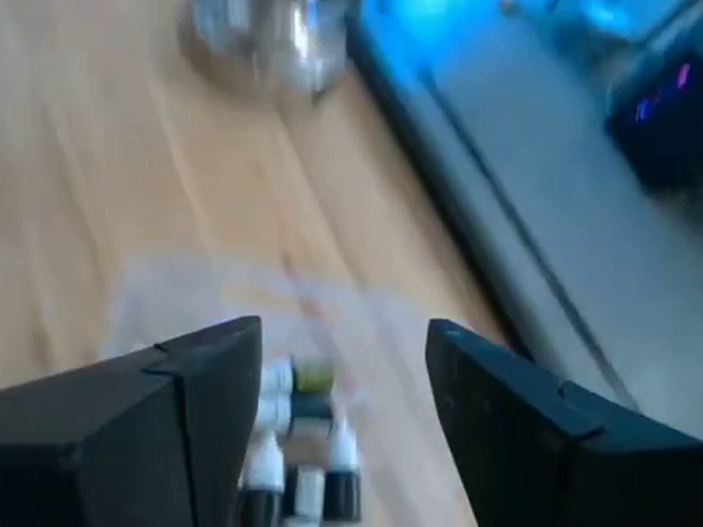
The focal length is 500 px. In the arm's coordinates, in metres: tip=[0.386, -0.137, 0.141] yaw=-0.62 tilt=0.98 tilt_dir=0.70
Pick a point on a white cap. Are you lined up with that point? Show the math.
White cap: at (266, 465)
Spot straight below the gripper: (213, 466)
Offset right in the picture ≈ 0.020 m
Offset up in the picture ≈ -0.002 m
Picture right, in the arm's axes = (cos(yaw), sin(yaw)) = (cos(-0.62), sin(-0.62)) = (0.814, -0.581)
Picture up, in the arm's axes = (-sin(yaw), cos(yaw)) = (0.581, 0.814)
Move = offset right × picture right + offset up × picture up = 0.020 × (0.814, -0.581) + (-0.002) × (0.581, 0.814) = (0.015, -0.013) m
Goal = tip + move = (0.386, -0.137) + (0.015, -0.013) = (0.401, -0.150) m
Distance to move = √(0.015² + (-0.013)²) = 0.01985 m
Lined up (within 0.02 m)? 0.01985 < 0.02, so yes
